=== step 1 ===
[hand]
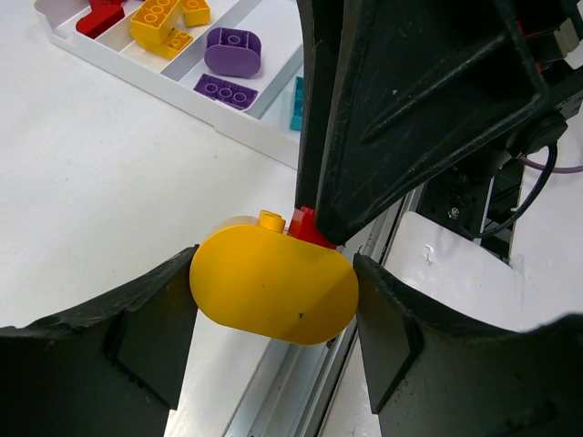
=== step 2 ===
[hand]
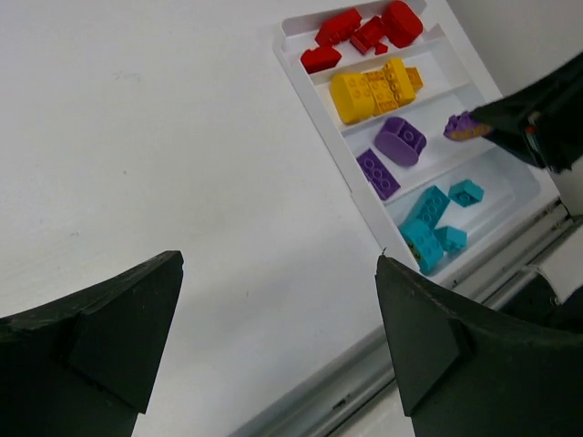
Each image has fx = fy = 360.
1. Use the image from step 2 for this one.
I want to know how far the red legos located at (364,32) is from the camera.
19.7 inches
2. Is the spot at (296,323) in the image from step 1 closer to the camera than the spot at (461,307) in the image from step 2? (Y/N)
N
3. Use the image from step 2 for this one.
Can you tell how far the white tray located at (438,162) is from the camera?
20.1 inches
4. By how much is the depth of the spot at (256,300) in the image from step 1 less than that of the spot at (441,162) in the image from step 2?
15.1 inches
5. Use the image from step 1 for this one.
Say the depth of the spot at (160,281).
4.2 inches
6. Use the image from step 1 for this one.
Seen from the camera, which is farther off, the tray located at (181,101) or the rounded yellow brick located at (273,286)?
The tray
